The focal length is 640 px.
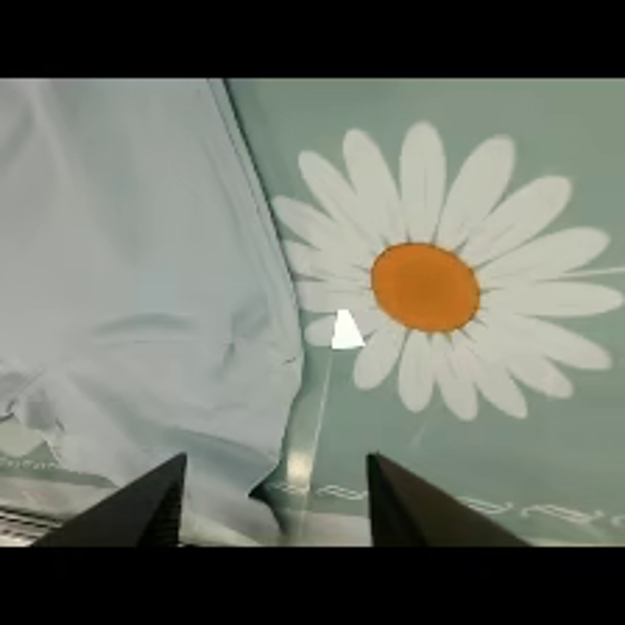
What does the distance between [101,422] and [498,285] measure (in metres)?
0.277

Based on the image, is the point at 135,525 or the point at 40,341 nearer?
the point at 135,525

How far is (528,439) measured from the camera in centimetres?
27.1

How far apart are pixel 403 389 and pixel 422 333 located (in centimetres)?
3.5

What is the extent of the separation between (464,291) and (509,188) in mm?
44

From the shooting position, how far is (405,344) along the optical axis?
264mm

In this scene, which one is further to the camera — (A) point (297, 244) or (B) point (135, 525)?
(A) point (297, 244)

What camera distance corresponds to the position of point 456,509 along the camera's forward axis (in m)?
0.152

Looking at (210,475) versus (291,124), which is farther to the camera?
(210,475)

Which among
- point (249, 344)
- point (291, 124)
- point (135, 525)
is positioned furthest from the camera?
point (249, 344)

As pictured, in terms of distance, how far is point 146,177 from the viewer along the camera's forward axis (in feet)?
0.863

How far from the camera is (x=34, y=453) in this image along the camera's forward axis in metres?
0.499

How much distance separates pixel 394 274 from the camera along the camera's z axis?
9.58 inches

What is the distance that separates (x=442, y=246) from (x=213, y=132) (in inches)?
3.68

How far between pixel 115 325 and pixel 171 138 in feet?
0.410

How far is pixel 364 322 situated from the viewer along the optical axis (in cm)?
26.6

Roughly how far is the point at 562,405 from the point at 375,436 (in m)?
0.090

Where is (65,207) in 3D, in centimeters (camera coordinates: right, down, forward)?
(-9.5, -6.5, 29.6)

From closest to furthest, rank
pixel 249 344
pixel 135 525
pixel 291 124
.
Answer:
pixel 135 525, pixel 291 124, pixel 249 344

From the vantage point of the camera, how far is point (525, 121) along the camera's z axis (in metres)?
0.189

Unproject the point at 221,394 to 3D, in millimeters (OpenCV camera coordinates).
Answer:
(-26, 25, 340)

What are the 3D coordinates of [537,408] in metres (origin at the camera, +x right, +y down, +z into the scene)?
(0.107, 0.025, 0.258)

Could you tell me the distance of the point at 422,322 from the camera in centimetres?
25.3
